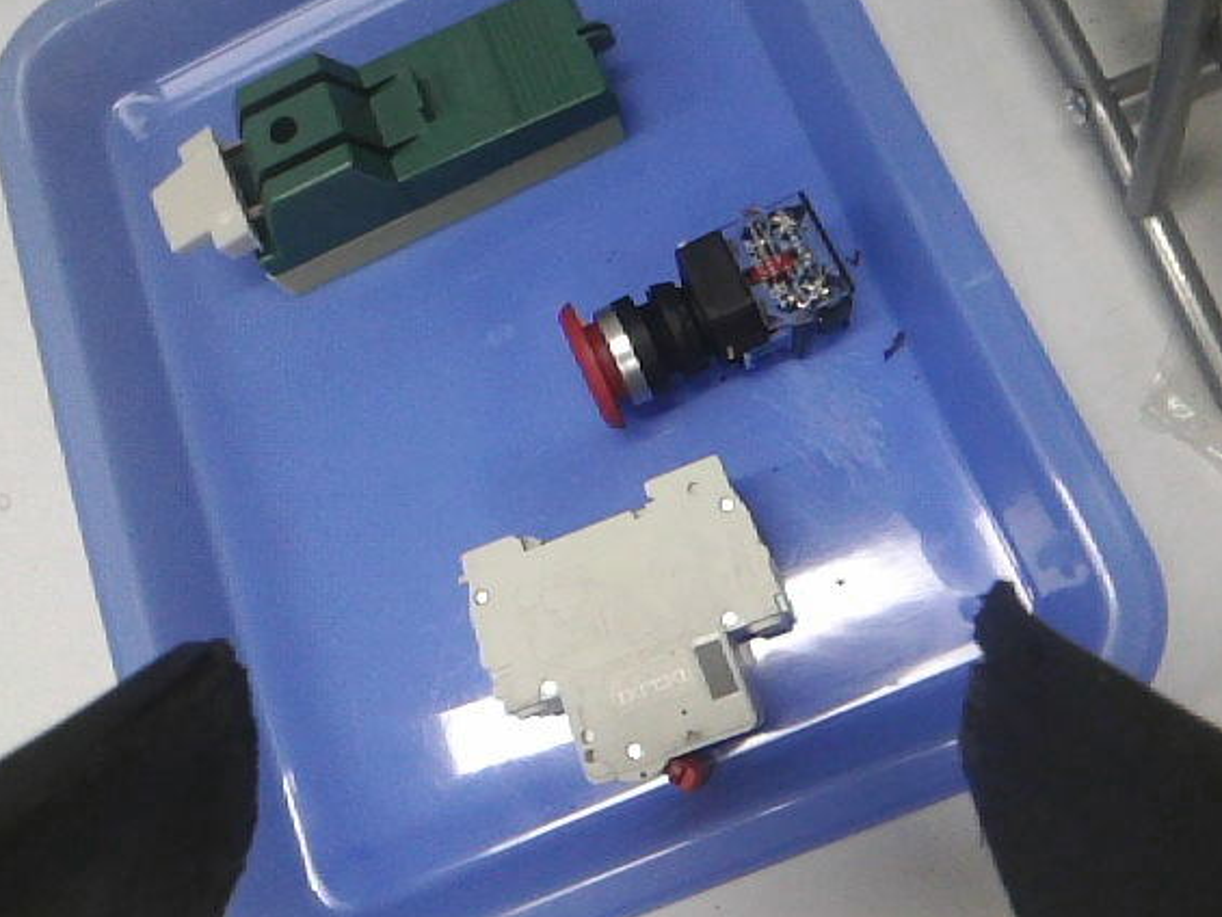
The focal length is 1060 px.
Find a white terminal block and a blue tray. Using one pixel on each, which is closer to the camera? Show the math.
White terminal block: pixel (626, 617), depth ~ 26.3 cm
Blue tray: pixel (89, 314), depth ~ 33.6 cm
Comparison: 26.3 < 33.6
Closer to the camera: white terminal block
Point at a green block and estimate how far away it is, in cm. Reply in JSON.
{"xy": [401, 130], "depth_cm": 31.3}
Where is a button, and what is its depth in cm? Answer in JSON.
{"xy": [704, 319], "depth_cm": 28.2}
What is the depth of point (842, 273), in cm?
27.9
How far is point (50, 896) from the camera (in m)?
0.072
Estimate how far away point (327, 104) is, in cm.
30.1
